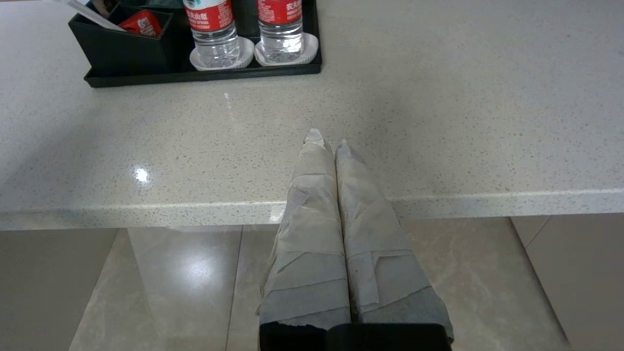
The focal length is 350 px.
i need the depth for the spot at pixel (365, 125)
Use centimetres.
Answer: 42.4
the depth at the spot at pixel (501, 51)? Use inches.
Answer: 20.5
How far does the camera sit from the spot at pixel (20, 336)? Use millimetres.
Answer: 904
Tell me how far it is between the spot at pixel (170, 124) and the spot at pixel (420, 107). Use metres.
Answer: 0.317
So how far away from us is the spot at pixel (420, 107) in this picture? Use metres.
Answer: 0.442
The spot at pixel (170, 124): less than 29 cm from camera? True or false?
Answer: False
